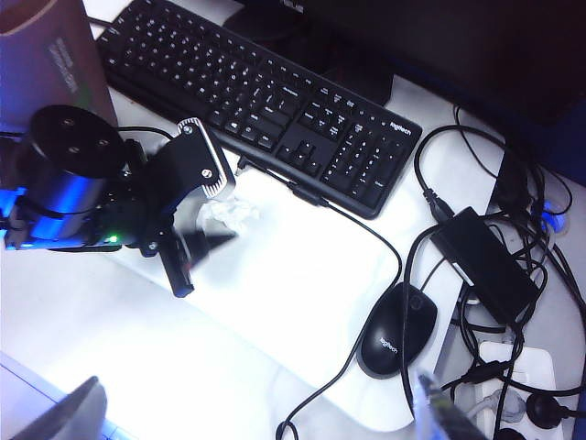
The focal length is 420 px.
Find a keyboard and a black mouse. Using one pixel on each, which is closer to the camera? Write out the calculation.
Keyboard: pixel (273, 112), depth ~ 54.1 cm
Black mouse: pixel (377, 355), depth ~ 42.0 cm
Depths: 42.0 < 54.1
Closer to the camera: black mouse
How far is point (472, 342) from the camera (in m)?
0.511
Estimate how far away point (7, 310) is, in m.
0.471
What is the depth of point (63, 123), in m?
0.268
